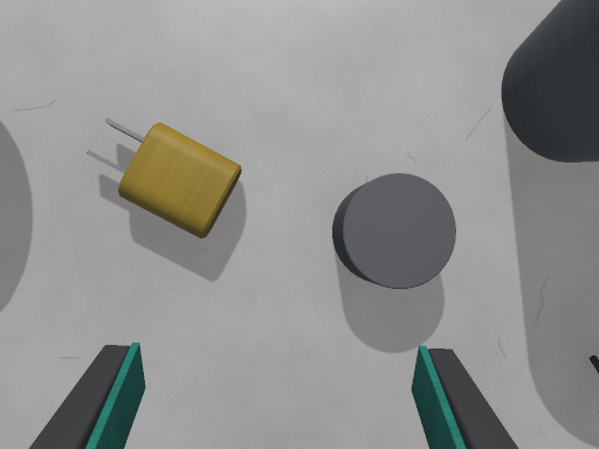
Measure how far the spot at pixel <578, 327> is from the gripper's fingertips. Report lengths in inches.

5.3

Moving forward 3 inches along where it's aimed, does the hand stay short of the cylinder at pixel <394, 230>?

Nope

What is the depth gap between the gripper fingertips and the plug at pixel <177, 178>, along the approach direction only (inches)?

2.3

How far across, left or right, is the cylinder at pixel <394, 230> from the jaws (inches)?

right by 1.5

My hand camera: how far up or down to the cylinder at pixel <394, 230> from my aim (inches)?

up by 0.5

Would the hand remain short of the spot at pixel <41, 171> following a 5 inches forward move along its axis?

Nope

pointing line of jaws within 0.94 inches of the plug at pixel <177, 178>

Nope

wrist cam says up or down from the gripper axis for the spot at pixel <41, 171>?

up

